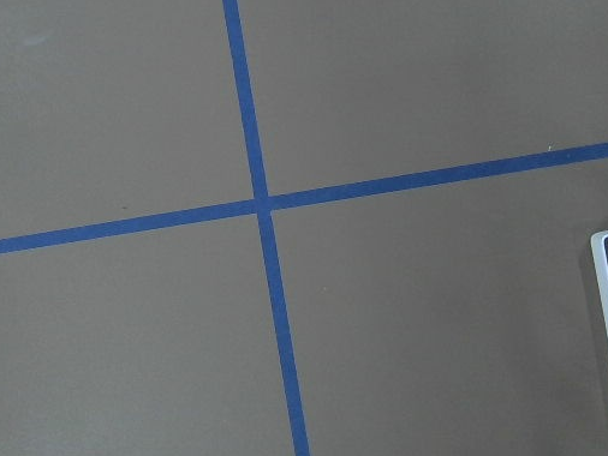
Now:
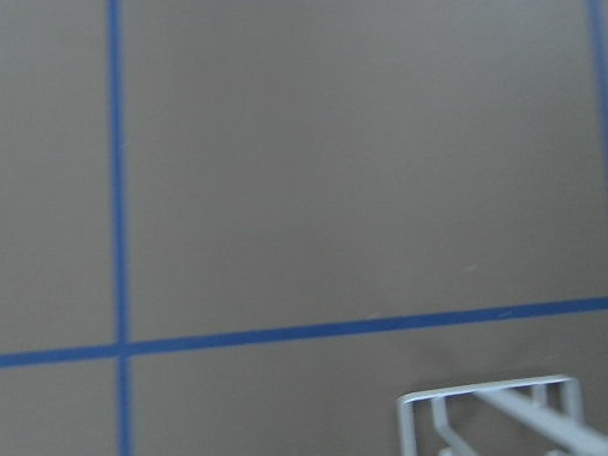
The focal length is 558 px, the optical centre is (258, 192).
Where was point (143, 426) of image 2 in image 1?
[294, 286]
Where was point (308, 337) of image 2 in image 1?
[474, 176]
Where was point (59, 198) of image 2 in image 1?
[173, 42]
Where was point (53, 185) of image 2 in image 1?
[164, 28]
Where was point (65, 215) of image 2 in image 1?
[182, 61]
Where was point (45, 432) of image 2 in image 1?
[187, 299]
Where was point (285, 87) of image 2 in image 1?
out of view
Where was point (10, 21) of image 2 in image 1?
out of view
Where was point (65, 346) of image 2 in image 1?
[199, 205]
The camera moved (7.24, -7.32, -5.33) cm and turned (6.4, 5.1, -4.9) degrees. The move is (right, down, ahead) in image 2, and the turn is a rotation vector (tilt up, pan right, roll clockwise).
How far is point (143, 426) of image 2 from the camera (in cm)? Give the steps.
Match in image 1: (294, 286)
Lens distortion: small
With the camera's turn undone = (294, 286) rotated by (-6.4, -5.1, 4.9) degrees = (234, 352)
Parallax in x = 234 − 143 = 91 px
Pixels from centre = 234 − 258 = -24 px
Depth = (focal length × move right − pixels from centre × move ahead) ÷ parallax = (558 × 7.24 − (-24) × (-5.33)) ÷ 91 = (4039.92 − 127.92) ÷ 91 = 3912 ÷ 91 = 43.0 cm
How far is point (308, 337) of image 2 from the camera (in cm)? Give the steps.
Match in image 1: (474, 176)
Lens distortion: small
With the camera's turn undone = (474, 176) rotated by (-6.4, -5.1, 4.9) degrees = (417, 254)
Parallax in x = 417 − 308 = 109 px
Pixels from centre = 417 − 258 = 159 px
Depth = (focal length × move right − pixels from centre × move ahead) ÷ parallax = (558 × 7.24 − 159 × (-5.33)) ÷ 109 = (4039.92 − (-847.47)) ÷ 109 = 4887.39 ÷ 109 = 44.8 cm
